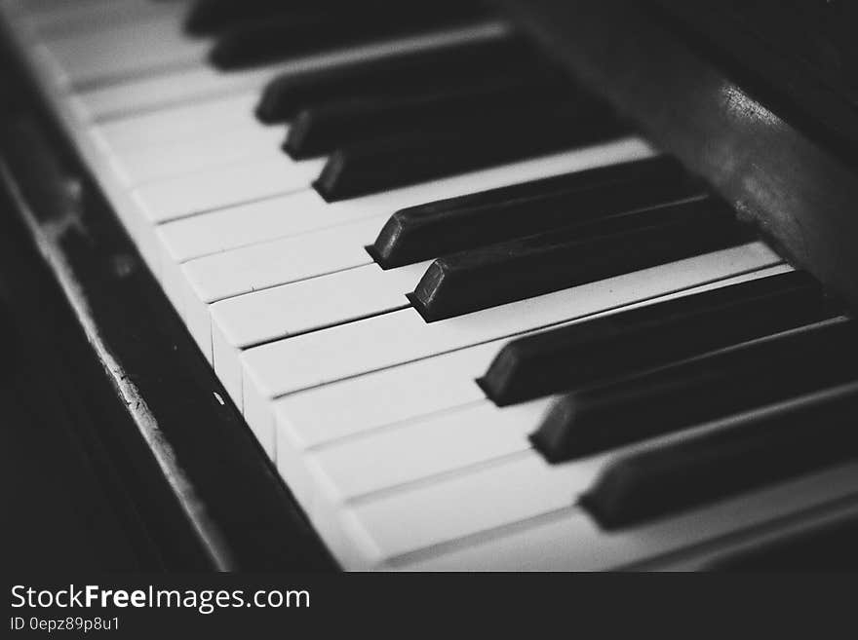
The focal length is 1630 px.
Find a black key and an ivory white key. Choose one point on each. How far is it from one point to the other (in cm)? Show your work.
Black key: pixel (654, 336), depth ≈ 41.7 cm
Ivory white key: pixel (460, 332), depth ≈ 42.7 cm
Offset in the image plane ≈ 5.0 cm
Depth offset = 42.7 − 41.7 = 1.0 cm
Straight-line distance = √(offset in the image plane² + depth offset²) = √(5.0² + 1.0²) = 5.1 cm
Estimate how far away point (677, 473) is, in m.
0.377
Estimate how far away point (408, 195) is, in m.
0.486
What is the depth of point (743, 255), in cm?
45.8
